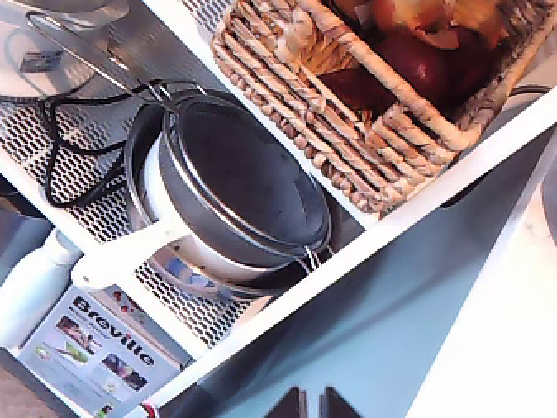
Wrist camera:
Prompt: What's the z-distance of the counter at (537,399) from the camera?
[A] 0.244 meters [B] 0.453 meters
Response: B

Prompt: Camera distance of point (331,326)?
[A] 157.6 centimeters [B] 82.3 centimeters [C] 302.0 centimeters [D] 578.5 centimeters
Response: B

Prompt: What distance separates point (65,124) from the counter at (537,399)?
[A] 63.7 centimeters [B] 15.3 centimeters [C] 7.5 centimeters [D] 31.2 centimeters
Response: A

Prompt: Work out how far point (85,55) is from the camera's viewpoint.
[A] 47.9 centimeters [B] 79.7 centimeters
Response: B

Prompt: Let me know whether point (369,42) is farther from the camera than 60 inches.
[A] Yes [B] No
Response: B

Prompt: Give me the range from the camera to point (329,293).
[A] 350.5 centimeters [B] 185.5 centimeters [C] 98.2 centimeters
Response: C

